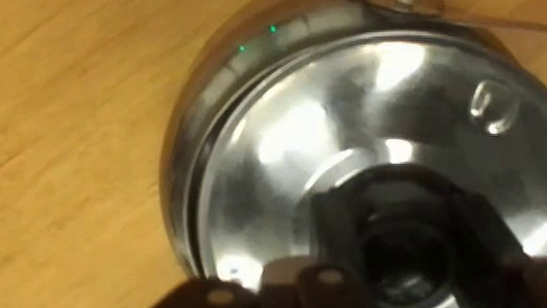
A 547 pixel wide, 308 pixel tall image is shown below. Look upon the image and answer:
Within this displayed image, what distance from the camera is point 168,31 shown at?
25.4 cm

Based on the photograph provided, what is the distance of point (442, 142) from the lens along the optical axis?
177 mm

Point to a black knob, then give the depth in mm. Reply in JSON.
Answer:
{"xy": [407, 259], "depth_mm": 164}

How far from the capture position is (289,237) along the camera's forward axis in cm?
18.3

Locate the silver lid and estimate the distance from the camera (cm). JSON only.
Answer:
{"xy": [514, 148], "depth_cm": 17.8}

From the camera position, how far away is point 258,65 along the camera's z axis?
17.7 centimetres

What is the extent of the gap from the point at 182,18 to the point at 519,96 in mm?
121

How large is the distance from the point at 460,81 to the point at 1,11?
15.7 cm

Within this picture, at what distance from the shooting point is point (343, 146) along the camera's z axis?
17.6cm

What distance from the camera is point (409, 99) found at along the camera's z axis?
174mm

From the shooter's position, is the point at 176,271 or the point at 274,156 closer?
the point at 274,156

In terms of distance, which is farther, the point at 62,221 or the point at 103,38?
the point at 62,221

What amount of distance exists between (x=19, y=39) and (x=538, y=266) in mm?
189

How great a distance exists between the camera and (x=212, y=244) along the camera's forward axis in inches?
7.27

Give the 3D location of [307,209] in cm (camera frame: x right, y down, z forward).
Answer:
(0.8, 1.3, 18.1)

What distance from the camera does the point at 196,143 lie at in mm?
181

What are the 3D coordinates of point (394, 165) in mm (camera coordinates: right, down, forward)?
(28, 3, 176)

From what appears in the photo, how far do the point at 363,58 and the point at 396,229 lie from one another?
40 millimetres
